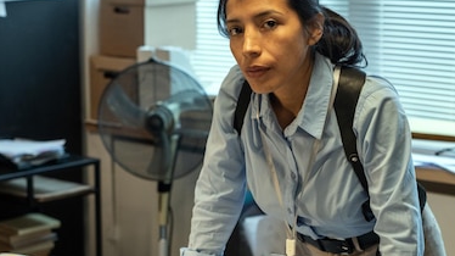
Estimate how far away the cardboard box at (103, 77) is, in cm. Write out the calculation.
Opposite edges: (95, 54), (95, 120)
Physical size ≈ 28.4 cm
Size in pixels = 120 - 54 = 66 px
Focal length ≈ 930 px
Distance = focal length * physical size / size in pixels = 930 * 28.4 / 66 = 400.2 cm
